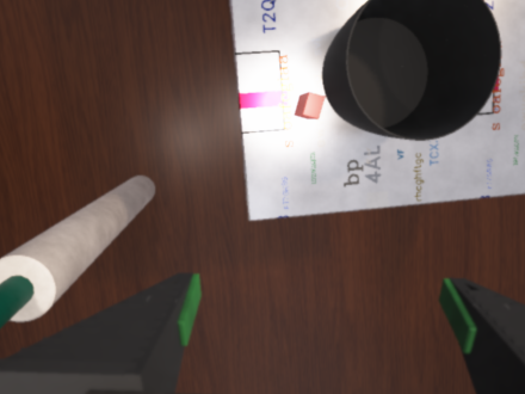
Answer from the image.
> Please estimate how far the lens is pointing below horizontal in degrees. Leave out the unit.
79
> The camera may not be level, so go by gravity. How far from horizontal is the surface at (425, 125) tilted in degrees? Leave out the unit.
87
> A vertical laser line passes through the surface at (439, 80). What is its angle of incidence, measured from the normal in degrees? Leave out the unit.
84
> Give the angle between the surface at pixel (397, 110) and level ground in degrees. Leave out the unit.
0
